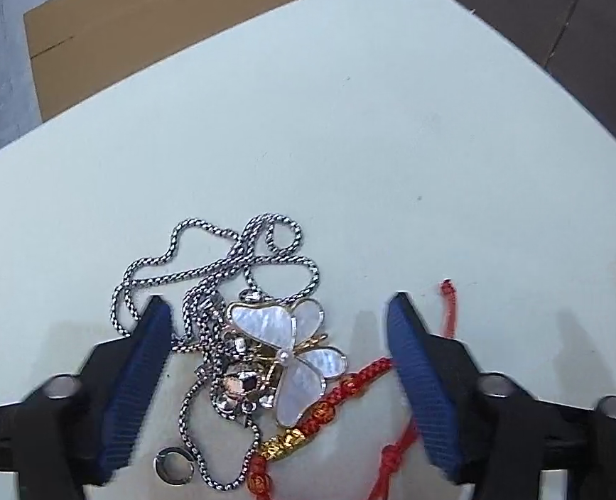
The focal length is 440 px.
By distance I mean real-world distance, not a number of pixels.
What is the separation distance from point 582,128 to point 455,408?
16.2cm

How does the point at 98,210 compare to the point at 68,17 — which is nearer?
the point at 98,210

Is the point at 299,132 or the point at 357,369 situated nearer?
the point at 357,369

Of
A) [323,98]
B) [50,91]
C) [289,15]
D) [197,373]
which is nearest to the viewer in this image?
[197,373]

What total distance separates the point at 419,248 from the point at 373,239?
0.056 ft

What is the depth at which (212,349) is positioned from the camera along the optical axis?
0.453 ft

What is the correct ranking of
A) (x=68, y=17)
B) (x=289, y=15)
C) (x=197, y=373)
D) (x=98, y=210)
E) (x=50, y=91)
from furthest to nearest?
(x=68, y=17), (x=50, y=91), (x=289, y=15), (x=98, y=210), (x=197, y=373)

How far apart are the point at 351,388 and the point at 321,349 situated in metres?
0.02

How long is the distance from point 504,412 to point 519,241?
0.317 ft

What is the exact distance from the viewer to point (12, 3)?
36.12 inches

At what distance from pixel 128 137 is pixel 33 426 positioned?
13.9 cm

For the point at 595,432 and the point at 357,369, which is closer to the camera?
the point at 595,432

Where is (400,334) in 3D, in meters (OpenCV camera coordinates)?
(0.024, 0.022, 0.110)

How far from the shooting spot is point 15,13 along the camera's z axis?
0.90 metres

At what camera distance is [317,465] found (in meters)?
0.12

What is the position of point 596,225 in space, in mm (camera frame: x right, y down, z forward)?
(121, -6, 154)

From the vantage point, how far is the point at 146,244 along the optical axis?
15.2cm

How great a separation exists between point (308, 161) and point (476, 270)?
0.08 metres

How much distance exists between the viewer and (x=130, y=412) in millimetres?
80

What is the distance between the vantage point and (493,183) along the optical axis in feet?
0.53

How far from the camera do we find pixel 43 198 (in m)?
0.16

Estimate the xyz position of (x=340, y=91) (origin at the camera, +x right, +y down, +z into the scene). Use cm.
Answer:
(1.5, -6.8, 18.1)

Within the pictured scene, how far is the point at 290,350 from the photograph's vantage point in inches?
5.40
